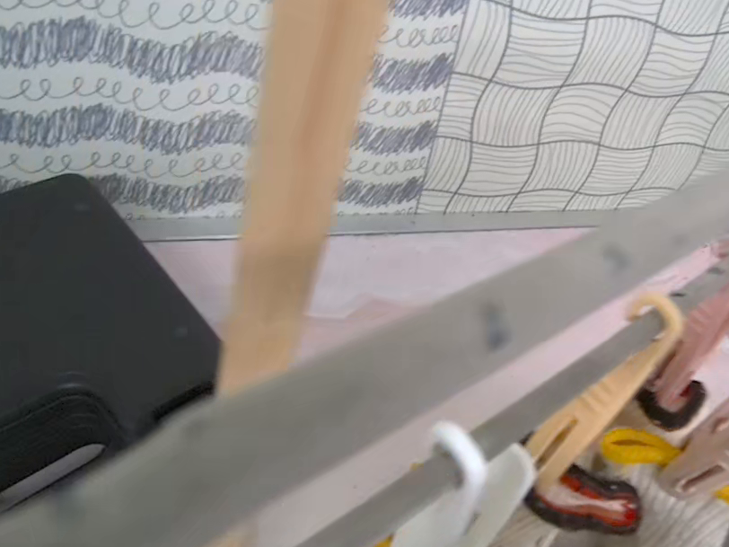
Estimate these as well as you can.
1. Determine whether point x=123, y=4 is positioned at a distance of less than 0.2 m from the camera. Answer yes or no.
no
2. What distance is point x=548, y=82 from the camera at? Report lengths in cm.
51.1
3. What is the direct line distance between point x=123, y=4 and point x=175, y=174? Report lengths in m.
0.123
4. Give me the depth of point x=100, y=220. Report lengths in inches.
16.6
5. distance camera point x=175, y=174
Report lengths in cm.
51.3
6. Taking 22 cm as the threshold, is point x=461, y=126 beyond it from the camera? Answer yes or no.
yes
